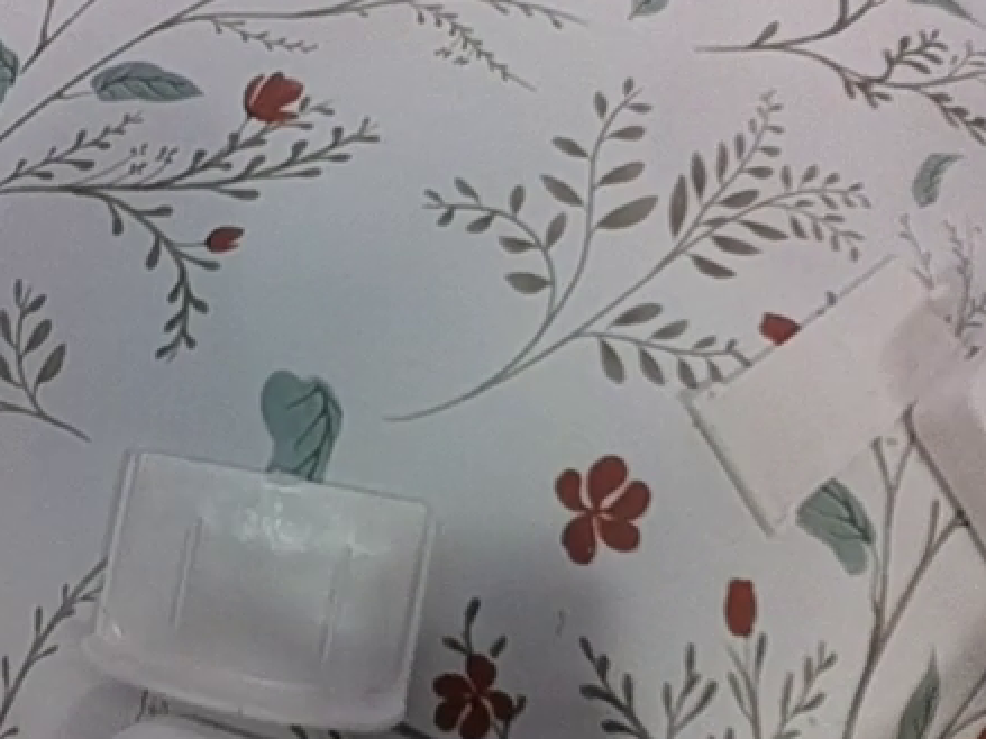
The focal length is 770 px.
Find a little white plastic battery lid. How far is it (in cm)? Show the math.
Location: (263, 594)
Edges: (109, 568), (416, 624)
Span in pixels = √((416 − 109)² + (624 − 568)²) = 312 px
True span ≈ 4.9 cm
Distance from the camera = focal length × true span / span in pixels = 770 × 4.9 / 312 = 12.1 cm
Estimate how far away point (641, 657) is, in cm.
11.3
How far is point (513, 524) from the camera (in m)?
0.117
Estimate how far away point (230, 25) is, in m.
0.135
